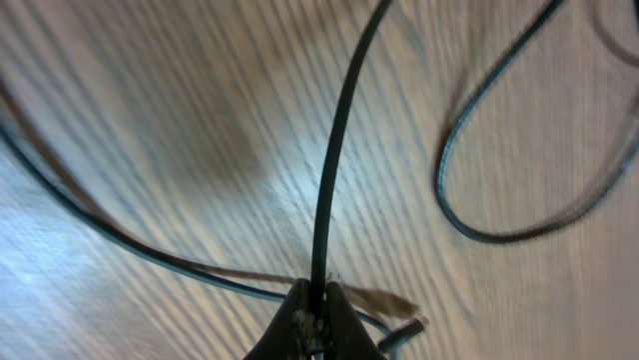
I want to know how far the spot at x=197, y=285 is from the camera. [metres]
It's about 0.155 metres away.
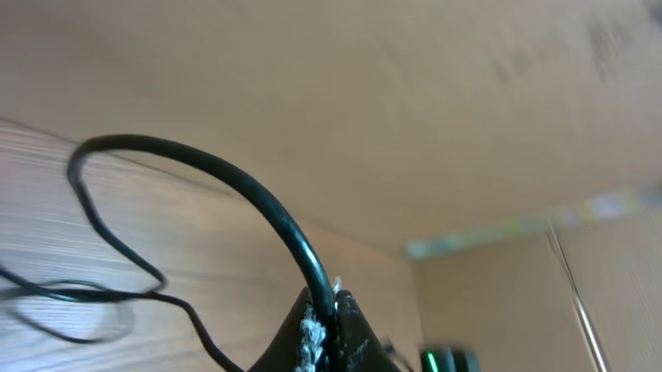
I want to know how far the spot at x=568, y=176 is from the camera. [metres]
It's about 0.694 metres away.
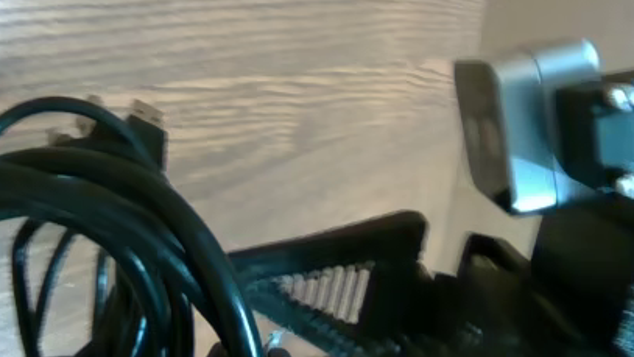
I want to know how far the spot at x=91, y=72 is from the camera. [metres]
It's about 0.275 metres away.
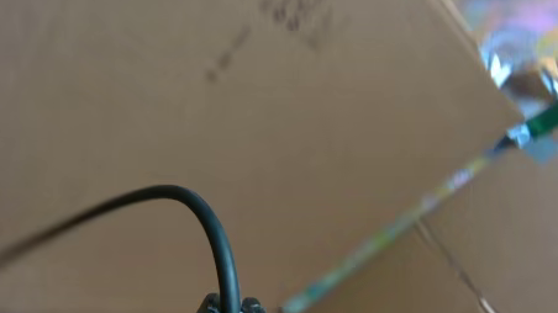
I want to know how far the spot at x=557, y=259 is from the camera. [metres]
It's about 0.788 metres away.
